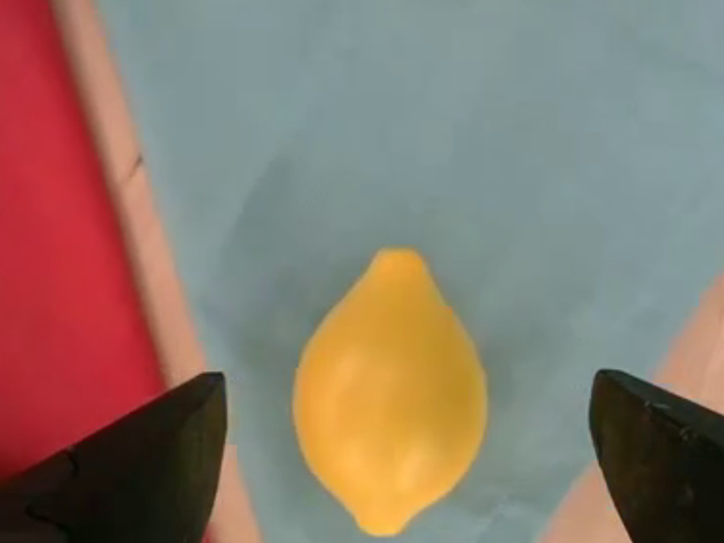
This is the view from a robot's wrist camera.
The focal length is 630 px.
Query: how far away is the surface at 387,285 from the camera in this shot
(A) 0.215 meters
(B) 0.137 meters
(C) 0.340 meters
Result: (B) 0.137 meters
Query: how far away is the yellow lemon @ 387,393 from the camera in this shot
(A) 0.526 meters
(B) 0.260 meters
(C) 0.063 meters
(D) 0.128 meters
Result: (D) 0.128 meters
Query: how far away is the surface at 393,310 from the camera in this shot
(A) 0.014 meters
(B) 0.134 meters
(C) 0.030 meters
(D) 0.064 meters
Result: (B) 0.134 meters
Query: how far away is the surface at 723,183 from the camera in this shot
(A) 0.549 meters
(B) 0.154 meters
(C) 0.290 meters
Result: (B) 0.154 meters
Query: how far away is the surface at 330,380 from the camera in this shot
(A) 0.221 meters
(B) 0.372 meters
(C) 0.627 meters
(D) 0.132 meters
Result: (D) 0.132 meters
